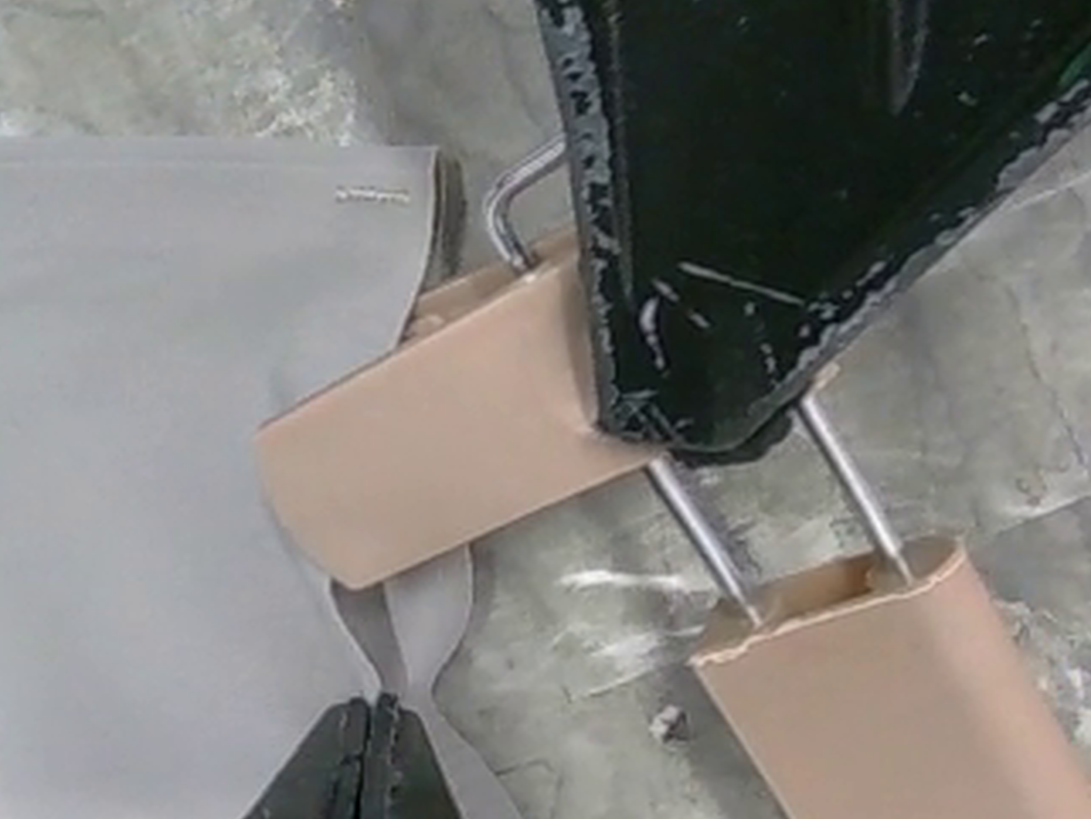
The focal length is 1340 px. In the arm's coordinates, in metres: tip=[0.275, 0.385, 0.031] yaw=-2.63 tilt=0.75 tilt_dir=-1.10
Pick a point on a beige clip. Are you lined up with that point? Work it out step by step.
Beige clip: pixel (892, 718)
Spot straight below the gripper: (368, 704)
Error right in the picture ≈ 0.052 m
Error up in the picture ≈ 0.006 m
Picture right, in the arm's axes = (cos(yaw), sin(yaw)) = (cos(-2.63), sin(-2.63)) = (-0.872, -0.490)
Picture up, in the arm's axes = (-sin(yaw), cos(yaw)) = (0.490, -0.872)
Move = error right * picture right + error up * picture up = 0.052 * (-0.872, -0.490) + 0.006 * (0.490, -0.872) = (-0.042, -0.031) m
New position = tip + move = (0.275, 0.385) + (-0.042, -0.031) = (0.233, 0.354) m
Length of the move = sqrt((-0.042)^2 + (-0.031)^2) = 0.052 m
Lined up (within 0.02 m)? 0.052 >= 0.02, so no
